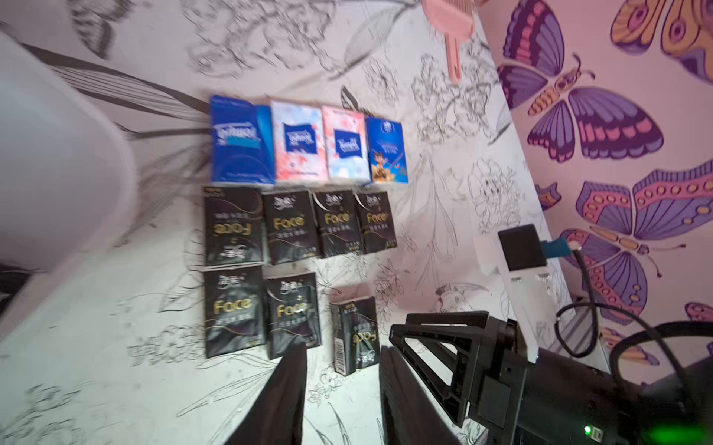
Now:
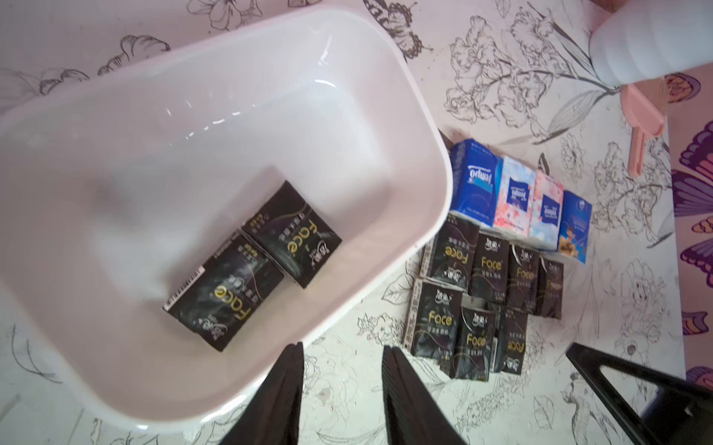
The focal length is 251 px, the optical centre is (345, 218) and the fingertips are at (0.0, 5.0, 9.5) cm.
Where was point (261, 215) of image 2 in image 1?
out of view
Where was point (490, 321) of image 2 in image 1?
[307, 282]
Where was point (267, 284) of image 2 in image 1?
out of view
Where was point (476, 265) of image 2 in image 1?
[271, 230]
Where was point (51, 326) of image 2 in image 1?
out of view
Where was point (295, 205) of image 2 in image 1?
out of view
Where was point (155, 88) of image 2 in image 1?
out of view
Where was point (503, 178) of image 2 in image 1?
[275, 127]
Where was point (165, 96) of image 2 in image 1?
out of view
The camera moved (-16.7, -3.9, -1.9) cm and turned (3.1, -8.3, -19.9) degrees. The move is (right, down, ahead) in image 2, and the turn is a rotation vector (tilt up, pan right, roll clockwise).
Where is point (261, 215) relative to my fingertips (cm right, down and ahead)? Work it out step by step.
Same point in image 1: out of view, so can't triangulate
Depth ≈ 17.6 cm
Right of the camera = (x - centre x) × depth / focal length = (261 - 345) × 17.6 / 251 = -5.9 cm
Down from the camera = (y - centre y) × depth / focal length = (215 - 218) × 17.6 / 251 = -0.2 cm
From the fingertips = (right, down, depth) - fingertips = (-5.9, -0.2, 17.6) - (0.0, 5.0, 9.5) = (-5.9, -5.2, 8.1) cm
Between the fingers? no
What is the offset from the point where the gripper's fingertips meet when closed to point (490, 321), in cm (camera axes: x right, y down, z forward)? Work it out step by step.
Same point in image 1: (307, 282)
Lens distortion: small
Without the rotation = (307, 282) rotated by (-3.1, 8.3, 19.9) degrees = (321, 285)
Disparity in x = 321 - 490 = -169 px
Pixels from centre = 321 - 345 = -24 px
Depth = (focal length × move right - pixels from centre × move ahead) / disparity = (251 × (-16.7) - (-24) × (-1.9)) / (-169) = (-4191.7 - 45.6) / (-169) = -4237.3 / (-169) = 25.1 cm
Right of the camera ≈ 14.6 cm
Down from the camera ≈ 9.7 cm
From the fingertips = (right, down, depth) - fingertips = (14.6, 9.7, 25.1) - (0.0, 5.0, 9.5) = (14.6, 4.7, 15.6) cm
Between the fingers? no
